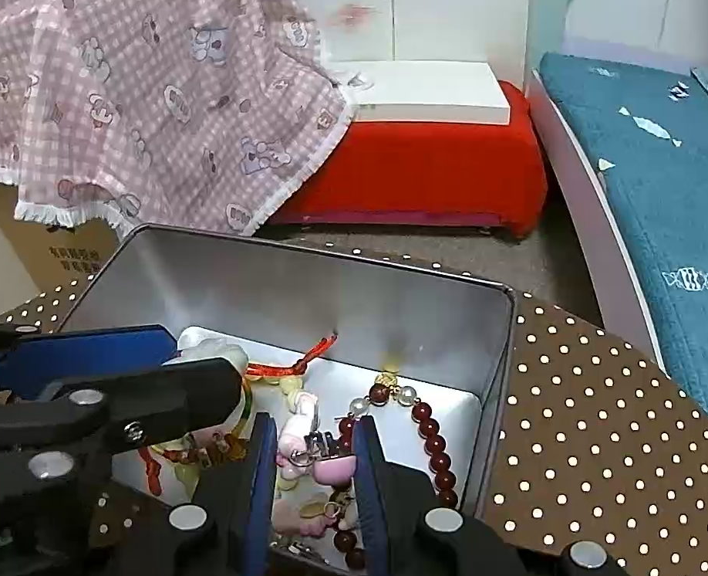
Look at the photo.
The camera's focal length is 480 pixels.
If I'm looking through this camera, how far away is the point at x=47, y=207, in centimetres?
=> 58.6 centimetres
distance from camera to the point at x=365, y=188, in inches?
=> 45.4 inches
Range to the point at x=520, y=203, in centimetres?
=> 114.2 centimetres
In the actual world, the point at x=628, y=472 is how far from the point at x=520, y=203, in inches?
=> 42.1 inches
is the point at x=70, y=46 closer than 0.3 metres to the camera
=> no
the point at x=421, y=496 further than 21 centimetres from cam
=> no
